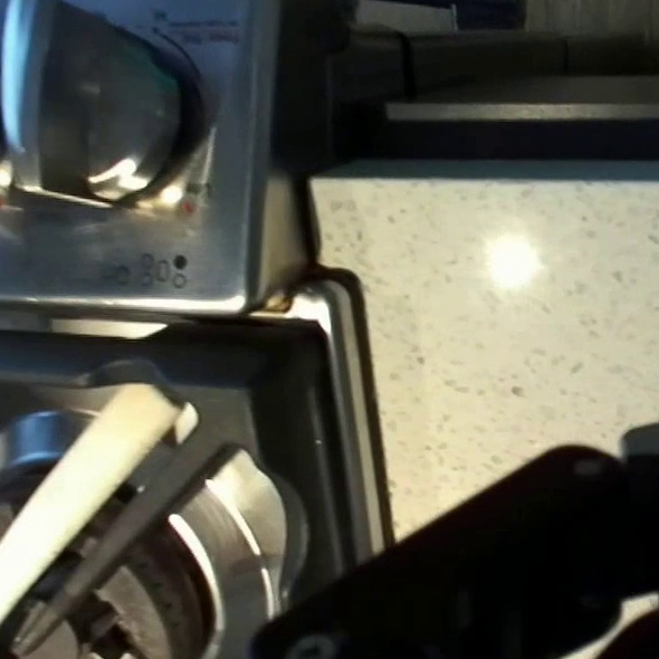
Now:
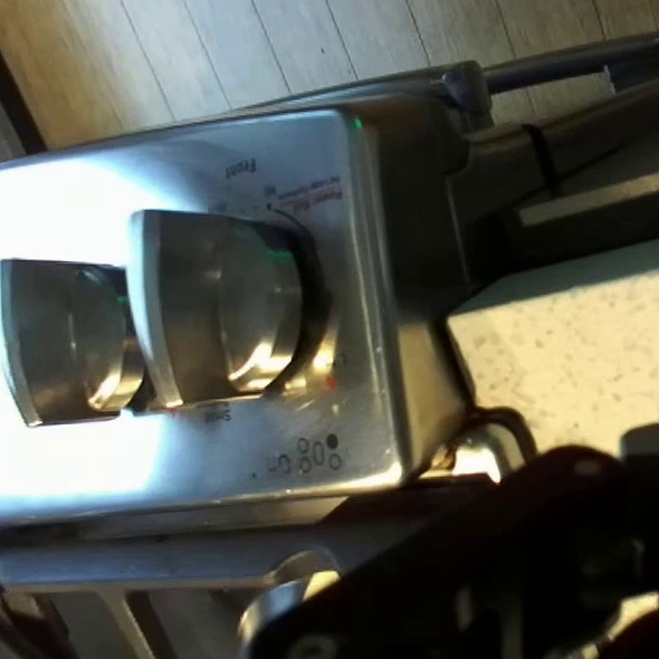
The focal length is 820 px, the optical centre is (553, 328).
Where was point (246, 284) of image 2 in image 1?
[125, 97]
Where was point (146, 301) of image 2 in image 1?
[24, 82]
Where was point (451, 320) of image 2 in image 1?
[314, 181]
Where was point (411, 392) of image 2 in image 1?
[267, 235]
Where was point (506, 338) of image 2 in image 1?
[361, 209]
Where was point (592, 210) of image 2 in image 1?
[453, 121]
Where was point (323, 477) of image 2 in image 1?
[162, 293]
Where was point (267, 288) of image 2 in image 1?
[147, 107]
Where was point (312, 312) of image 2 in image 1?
[183, 141]
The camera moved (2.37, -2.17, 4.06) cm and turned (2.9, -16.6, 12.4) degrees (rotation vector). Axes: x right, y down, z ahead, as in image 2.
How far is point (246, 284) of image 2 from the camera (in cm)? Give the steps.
Match in image 1: (125, 97)
Lens distortion: small
Corrected for the turn = (125, 97) rotated by (-2.9, 16.6, -12.4) degrees = (366, 224)
Shift in x = 366 - 246 = 120 px
Pixels from centre = 366 - 553 = -187 px
Depth = (focal length * move right - pixels from centre * move ahead) / shift = (820 * 2.37 - (-187) * 4.06) / 120 = (1943.4 - (-759.22)) / 120 = 2702.62 / 120 = 22.5 cm
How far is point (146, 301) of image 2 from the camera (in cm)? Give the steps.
Match in image 1: (24, 82)
Lens distortion: small
Corrected for the turn = (24, 82) rotated by (-2.9, 16.6, -12.4) degrees = (287, 234)
Shift in x = 287 - 146 = 141 px
Pixels from centre = 287 - 553 = -266 px
Depth = (focal length * move right - pixels from centre * move ahead) / shift = (820 * 2.37 - (-266) * 4.06) / 141 = (1943.4 - (-1079.96)) / 141 = 3023.36 / 141 = 21.4 cm
